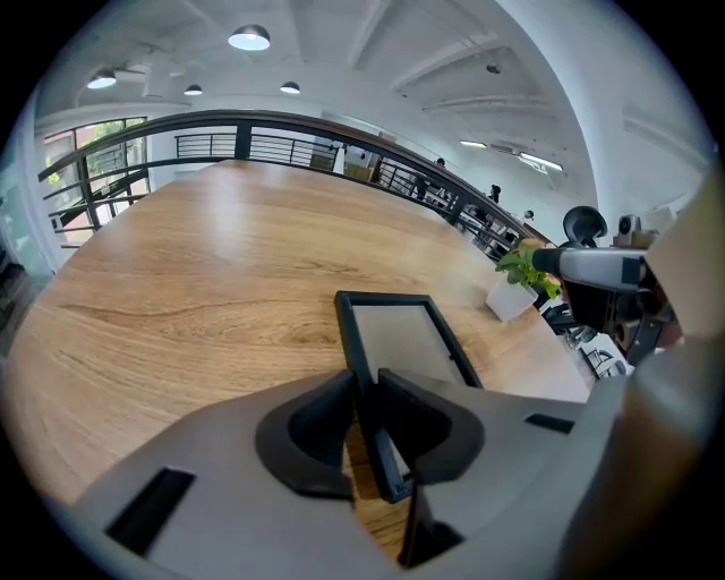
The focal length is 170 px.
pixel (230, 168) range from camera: 39.7 centimetres.
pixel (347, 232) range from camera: 27.4 centimetres.
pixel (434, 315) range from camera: 15.8 centimetres.
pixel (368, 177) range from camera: 532.9 centimetres.
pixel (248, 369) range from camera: 9.2 centimetres.
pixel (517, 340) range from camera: 21.9 centimetres.
